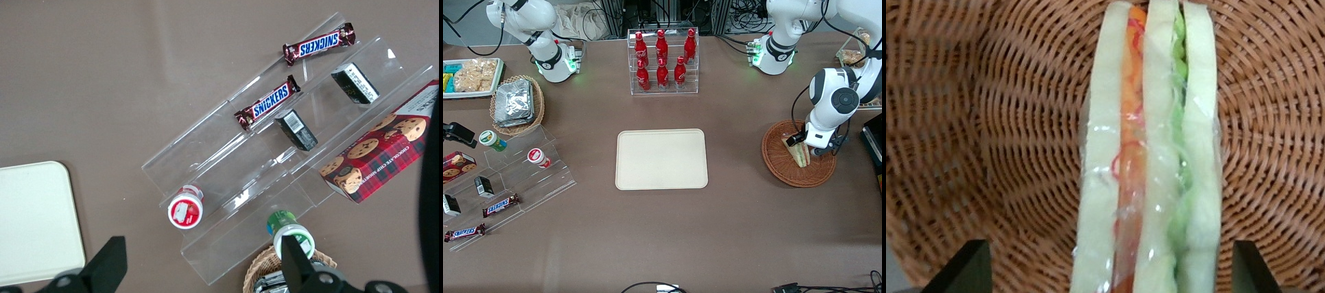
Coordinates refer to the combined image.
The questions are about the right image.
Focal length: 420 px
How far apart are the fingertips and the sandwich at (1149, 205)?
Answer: About 4cm.
